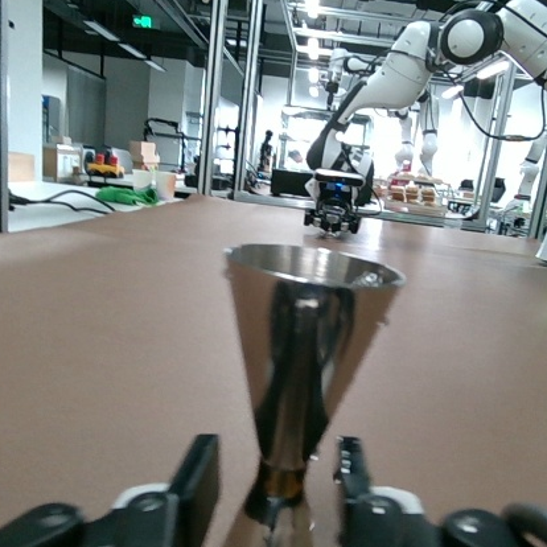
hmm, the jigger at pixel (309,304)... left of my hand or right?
Right!
